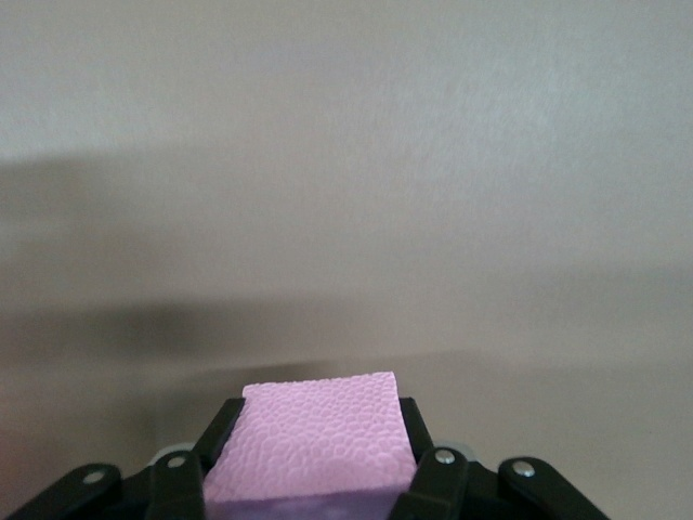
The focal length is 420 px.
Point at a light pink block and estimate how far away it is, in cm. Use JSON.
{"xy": [328, 436], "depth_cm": 12.7}
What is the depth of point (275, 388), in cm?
15.4
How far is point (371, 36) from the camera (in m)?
0.222
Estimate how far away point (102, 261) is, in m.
0.232
